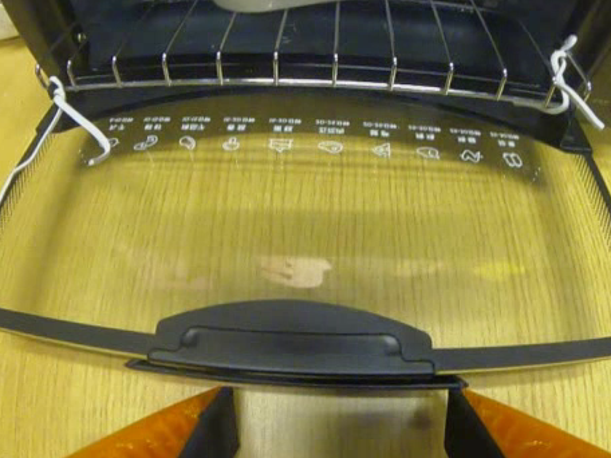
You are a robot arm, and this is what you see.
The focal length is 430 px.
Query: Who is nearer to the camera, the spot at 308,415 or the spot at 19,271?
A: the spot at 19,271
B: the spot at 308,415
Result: B: the spot at 308,415
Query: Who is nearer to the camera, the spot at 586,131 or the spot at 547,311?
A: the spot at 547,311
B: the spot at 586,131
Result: A: the spot at 547,311
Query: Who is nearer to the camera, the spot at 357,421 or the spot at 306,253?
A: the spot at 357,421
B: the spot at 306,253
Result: A: the spot at 357,421
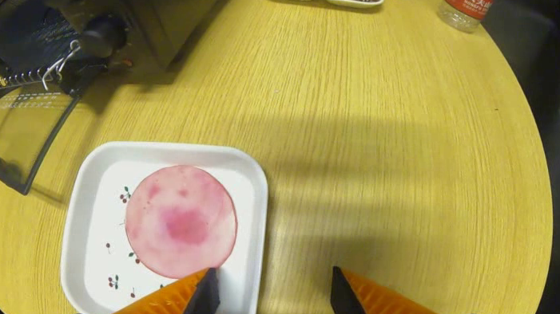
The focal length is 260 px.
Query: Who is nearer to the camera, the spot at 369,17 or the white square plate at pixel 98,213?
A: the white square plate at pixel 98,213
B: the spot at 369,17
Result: A: the white square plate at pixel 98,213
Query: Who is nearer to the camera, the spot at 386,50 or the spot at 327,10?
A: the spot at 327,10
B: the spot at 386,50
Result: B: the spot at 386,50
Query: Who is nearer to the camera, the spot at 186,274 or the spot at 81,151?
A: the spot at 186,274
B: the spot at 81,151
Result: A: the spot at 186,274
